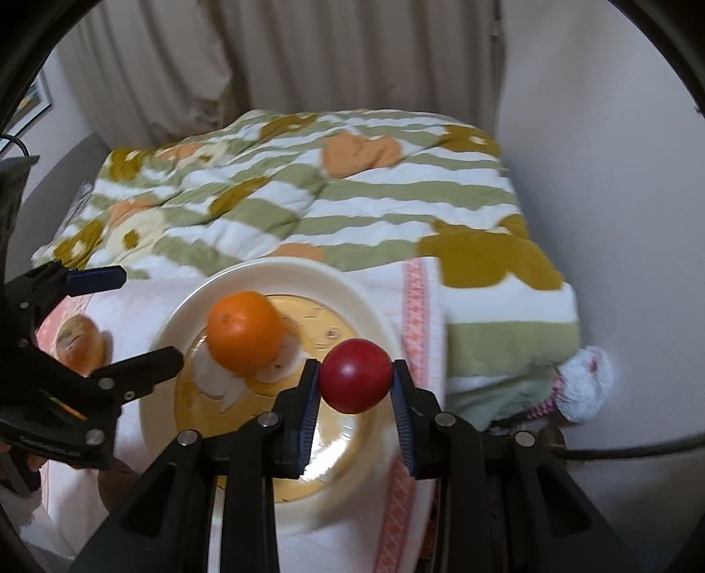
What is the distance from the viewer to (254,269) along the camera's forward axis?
21.2 centimetres

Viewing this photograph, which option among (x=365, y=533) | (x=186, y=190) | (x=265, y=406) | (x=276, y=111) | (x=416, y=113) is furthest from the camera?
(x=276, y=111)

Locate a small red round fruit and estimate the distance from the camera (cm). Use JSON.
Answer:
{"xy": [356, 375], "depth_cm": 10.6}

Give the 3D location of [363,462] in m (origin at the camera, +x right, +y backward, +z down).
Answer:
(0.006, -0.140, 0.095)

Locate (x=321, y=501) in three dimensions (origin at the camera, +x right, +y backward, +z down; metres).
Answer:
(-0.019, -0.126, 0.118)

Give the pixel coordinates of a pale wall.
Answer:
(595, 176)

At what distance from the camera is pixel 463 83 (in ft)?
2.675

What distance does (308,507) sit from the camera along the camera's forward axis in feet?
0.412

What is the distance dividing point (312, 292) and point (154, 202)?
2.904 ft

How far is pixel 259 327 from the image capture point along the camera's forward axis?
0.166 metres

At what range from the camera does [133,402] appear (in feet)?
0.612

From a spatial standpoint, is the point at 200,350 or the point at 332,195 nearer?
the point at 200,350

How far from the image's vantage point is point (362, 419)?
0.544 ft

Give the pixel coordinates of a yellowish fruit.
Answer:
(82, 342)

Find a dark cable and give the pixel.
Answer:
(617, 453)

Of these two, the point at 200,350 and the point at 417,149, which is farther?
the point at 417,149

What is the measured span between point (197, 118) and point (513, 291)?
144.6 cm

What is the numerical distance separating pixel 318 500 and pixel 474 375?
0.272 m

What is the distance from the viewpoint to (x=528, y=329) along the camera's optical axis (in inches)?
11.53

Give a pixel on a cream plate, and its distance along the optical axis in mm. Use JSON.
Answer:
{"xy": [309, 269], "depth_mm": 204}

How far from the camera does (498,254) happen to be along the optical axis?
1.098 ft

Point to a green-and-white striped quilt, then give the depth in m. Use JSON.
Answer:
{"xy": [353, 199], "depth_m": 0.598}

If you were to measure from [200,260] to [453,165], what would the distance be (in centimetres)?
64.0
